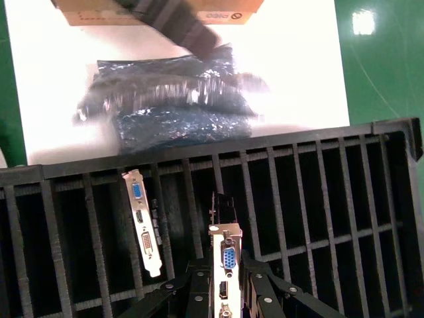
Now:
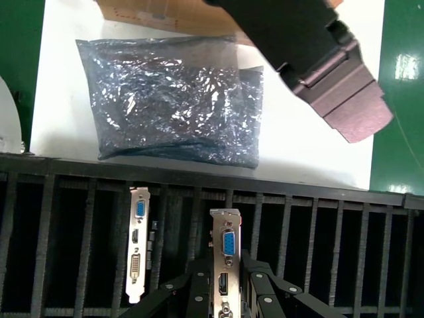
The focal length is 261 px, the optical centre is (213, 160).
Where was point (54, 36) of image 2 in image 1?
[25, 51]
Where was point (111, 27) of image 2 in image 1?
[78, 32]
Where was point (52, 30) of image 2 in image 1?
[21, 46]
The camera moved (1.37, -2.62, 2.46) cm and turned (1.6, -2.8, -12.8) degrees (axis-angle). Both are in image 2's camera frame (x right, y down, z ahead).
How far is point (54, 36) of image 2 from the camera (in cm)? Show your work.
Match in image 1: (25, 51)
Lens distortion: small
Without the rotation = (25, 51) rotated by (-1.6, 2.8, 12.8) degrees = (72, 27)
Parallax in x = 72 − 54 = 18 px
Pixels from centre = 72 − 213 = -141 px
Depth = (focal length × move right − pixels from centre × move ahead) ÷ parallax = (261 × 1.37 − (-141) × 2.46) ÷ 18 = (357.57 − (-346.86)) ÷ 18 = 704.43 ÷ 18 = 39.1 cm
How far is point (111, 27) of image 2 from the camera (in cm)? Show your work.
Match in image 1: (78, 32)
Lens distortion: small
Without the rotation = (78, 32) rotated by (-1.6, 2.8, 12.8) degrees = (125, 19)
Parallax in x = 125 − 111 = 14 px
Pixels from centre = 125 − 213 = -88 px
Depth = (focal length × move right − pixels from centre × move ahead) ÷ parallax = (261 × 1.37 − (-88) × 2.46) ÷ 14 = (357.57 − (-216.48)) ÷ 14 = 574.05 ÷ 14 = 41.0 cm
